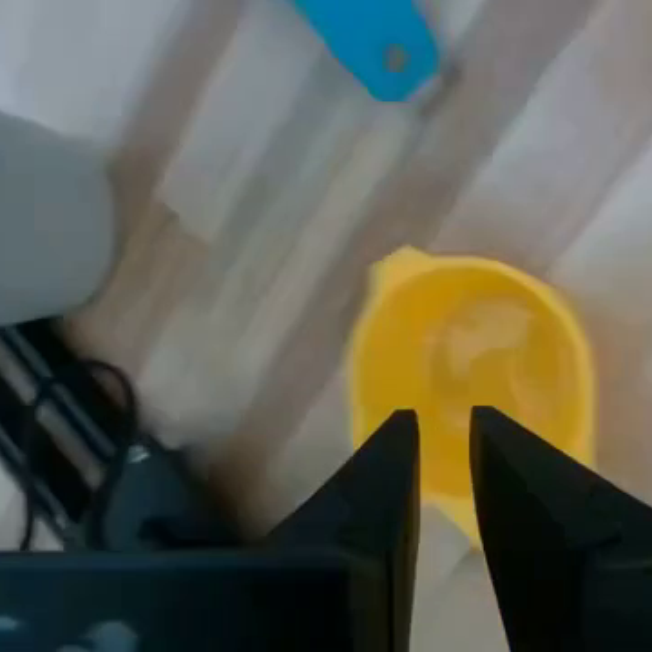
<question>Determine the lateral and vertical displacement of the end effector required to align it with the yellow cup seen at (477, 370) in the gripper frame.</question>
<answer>23 mm right / 33 mm down</answer>
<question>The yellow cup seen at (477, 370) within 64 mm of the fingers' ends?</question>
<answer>nope</answer>
